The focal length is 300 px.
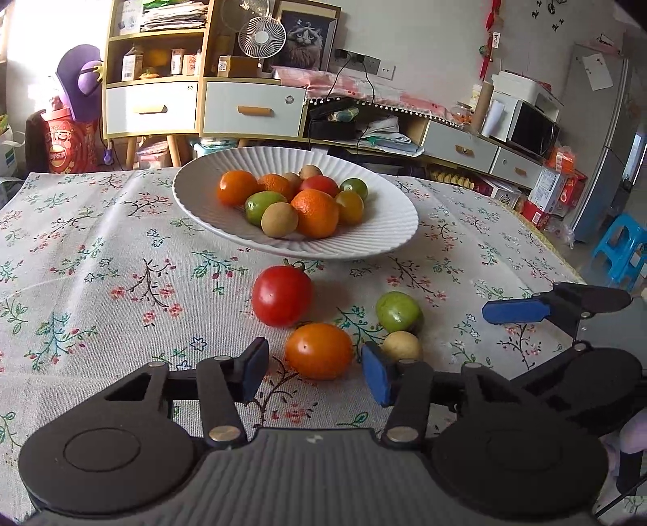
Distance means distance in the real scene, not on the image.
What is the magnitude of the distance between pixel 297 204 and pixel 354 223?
5.6 cm

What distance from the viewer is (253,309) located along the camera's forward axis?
17.1cm

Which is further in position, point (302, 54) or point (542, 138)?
point (542, 138)

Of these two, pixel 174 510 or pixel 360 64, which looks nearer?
pixel 174 510

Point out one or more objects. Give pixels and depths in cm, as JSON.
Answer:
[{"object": "small tan fruit", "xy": [402, 346], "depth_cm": 15.4}, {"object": "orange tomato", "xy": [318, 350], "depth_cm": 14.5}, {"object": "white ribbed plate", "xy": [388, 227], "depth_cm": 23.8}, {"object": "red tomato", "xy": [282, 295], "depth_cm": 16.5}, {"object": "green fruit", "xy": [398, 312], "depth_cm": 17.6}]

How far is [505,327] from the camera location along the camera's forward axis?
0.679 feet

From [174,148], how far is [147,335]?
1063 millimetres

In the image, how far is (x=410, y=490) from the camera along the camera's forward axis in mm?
43

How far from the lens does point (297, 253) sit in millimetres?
168

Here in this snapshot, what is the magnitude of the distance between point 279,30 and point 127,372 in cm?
120.0

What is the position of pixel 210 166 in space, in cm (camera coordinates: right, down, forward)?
(-9.8, -10.5, 26.0)

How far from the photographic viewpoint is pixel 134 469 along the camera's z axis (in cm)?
4.2

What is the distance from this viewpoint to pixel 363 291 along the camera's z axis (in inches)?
8.34

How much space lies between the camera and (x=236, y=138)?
3.387 ft

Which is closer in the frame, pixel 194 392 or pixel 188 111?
pixel 194 392

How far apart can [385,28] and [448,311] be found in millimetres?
1432

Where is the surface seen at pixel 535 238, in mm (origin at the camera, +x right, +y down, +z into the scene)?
(351, -61, 381)

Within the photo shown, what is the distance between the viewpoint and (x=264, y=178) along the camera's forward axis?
0.247 m
